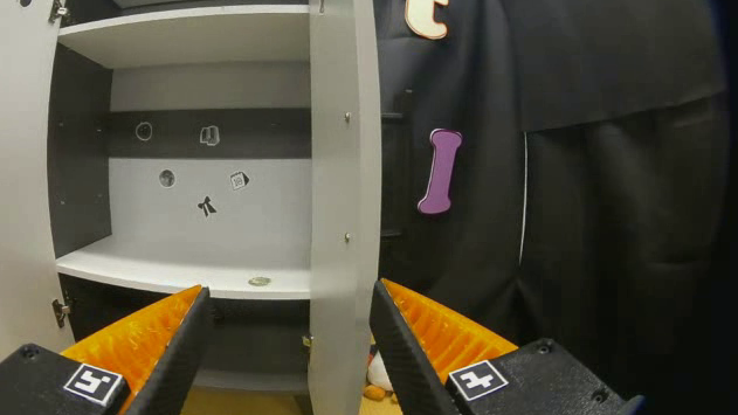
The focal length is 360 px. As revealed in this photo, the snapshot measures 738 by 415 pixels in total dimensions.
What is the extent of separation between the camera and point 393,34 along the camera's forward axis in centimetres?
96.2

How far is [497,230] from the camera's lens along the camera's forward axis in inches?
45.35

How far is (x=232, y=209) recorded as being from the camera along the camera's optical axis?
720mm

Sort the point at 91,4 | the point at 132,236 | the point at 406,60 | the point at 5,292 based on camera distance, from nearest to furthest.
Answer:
the point at 5,292 → the point at 91,4 → the point at 132,236 → the point at 406,60

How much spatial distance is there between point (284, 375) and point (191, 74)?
70.5 cm

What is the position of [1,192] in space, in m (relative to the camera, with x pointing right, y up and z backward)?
(-0.526, 0.001, -0.298)

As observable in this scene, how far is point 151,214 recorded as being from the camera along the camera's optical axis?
69.0cm

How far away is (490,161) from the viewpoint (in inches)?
43.39

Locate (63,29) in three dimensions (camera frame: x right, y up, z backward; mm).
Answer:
(-513, 347, -356)

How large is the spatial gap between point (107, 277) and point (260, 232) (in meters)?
0.357

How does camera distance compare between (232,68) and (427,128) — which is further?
(427,128)

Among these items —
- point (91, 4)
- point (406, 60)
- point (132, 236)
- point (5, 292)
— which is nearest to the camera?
point (5, 292)

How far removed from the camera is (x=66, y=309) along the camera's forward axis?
0.450 m

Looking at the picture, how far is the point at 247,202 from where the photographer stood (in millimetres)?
723

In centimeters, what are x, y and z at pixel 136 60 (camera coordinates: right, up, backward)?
(-46.5, 34.1, -54.9)

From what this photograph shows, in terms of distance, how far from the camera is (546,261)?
1.047 metres

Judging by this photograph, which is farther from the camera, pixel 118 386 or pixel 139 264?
pixel 139 264

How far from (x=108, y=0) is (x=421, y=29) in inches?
35.50

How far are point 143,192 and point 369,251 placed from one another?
0.706m

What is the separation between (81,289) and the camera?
0.519 meters

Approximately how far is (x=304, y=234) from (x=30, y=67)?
2.188ft

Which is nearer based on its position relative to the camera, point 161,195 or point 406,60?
point 161,195

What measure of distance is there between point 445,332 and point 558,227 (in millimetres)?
1064
